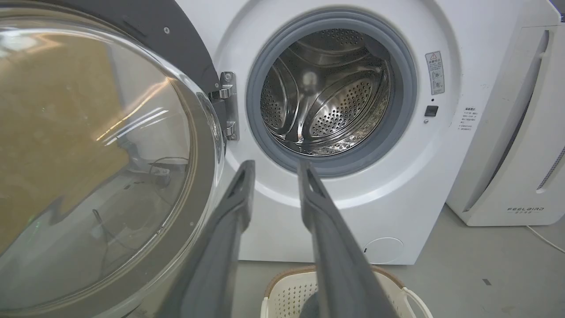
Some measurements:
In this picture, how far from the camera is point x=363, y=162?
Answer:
483 millimetres.
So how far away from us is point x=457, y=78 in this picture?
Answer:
384 millimetres.
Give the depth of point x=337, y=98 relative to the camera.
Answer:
782 millimetres.
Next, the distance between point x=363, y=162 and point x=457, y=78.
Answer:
235 millimetres.
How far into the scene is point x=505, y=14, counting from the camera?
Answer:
329 millimetres.
